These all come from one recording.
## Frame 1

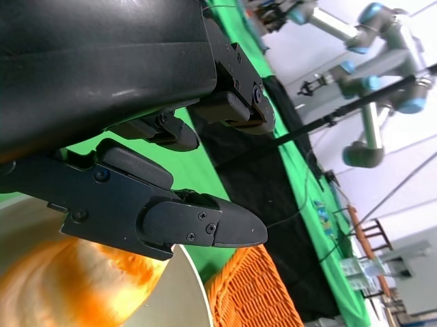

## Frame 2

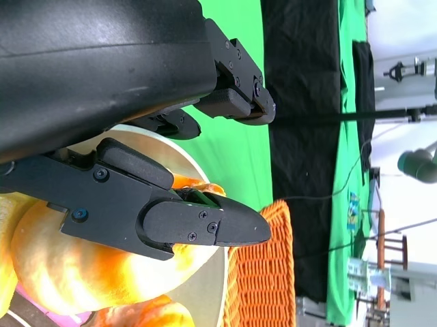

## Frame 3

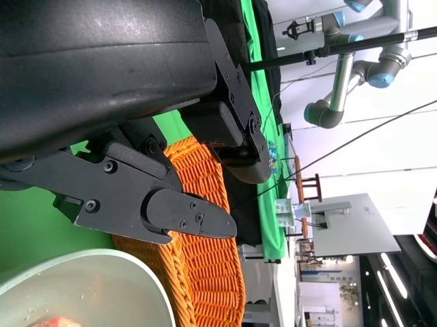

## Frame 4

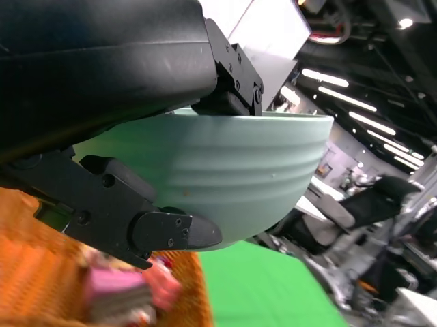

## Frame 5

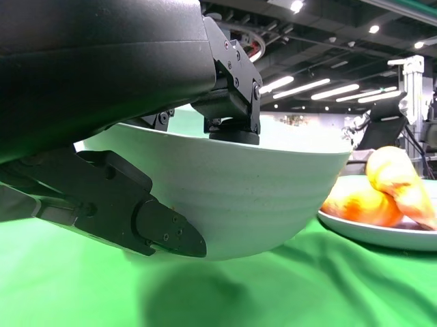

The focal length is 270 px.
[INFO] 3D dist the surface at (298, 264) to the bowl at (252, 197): 5.2 inches
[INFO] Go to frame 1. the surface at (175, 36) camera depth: 2.5 inches
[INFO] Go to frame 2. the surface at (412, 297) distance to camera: 45.7 inches
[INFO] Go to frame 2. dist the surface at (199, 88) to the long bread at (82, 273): 3.6 inches
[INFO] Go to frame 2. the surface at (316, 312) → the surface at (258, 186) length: 25.7 inches
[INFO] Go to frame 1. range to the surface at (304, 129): 29.5 inches
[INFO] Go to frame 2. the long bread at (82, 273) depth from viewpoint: 4.4 inches
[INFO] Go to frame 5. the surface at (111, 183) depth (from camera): 3.7 inches
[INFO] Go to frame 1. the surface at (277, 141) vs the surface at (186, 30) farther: the surface at (277, 141)
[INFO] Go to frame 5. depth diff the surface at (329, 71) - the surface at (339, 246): 212.3 inches
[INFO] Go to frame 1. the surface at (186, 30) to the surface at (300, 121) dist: 48.6 inches
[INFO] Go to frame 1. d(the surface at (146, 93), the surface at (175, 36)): 0.7 inches
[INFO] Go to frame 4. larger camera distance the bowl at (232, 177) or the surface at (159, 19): the bowl at (232, 177)
